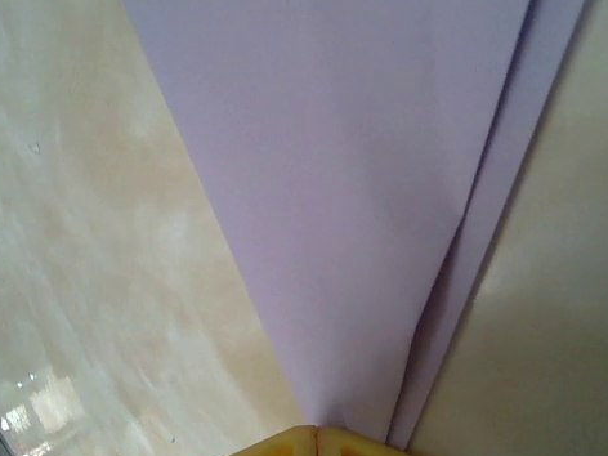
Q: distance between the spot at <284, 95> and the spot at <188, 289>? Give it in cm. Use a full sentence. A string stretched from the spot at <284, 95> to the spot at <188, 289> would measure 5.0 centimeters.
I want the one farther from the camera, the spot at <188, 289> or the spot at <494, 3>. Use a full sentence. Between the spot at <494, 3> and the spot at <188, 289>, the one that lies farther from the camera is the spot at <188, 289>.
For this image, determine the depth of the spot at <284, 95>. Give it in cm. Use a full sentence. From the viewpoint of this photo, the spot at <284, 95> is 8.4 centimeters away.
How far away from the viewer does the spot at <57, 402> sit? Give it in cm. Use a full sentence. From the viewpoint of this photo, the spot at <57, 402> is 18.8 centimeters away.
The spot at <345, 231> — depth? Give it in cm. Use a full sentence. The distance from the camera to the spot at <345, 231> is 8.0 centimeters.
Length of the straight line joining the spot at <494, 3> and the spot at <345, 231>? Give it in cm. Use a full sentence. Taking depth into account, the spot at <494, 3> and the spot at <345, 231> are 3.7 centimeters apart.
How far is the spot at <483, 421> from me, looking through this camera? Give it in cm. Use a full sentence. The distance from the camera to the spot at <483, 421> is 6.9 centimeters.
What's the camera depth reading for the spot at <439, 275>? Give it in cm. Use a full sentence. The z-distance from the camera to the spot at <439, 275> is 7.0 centimeters.
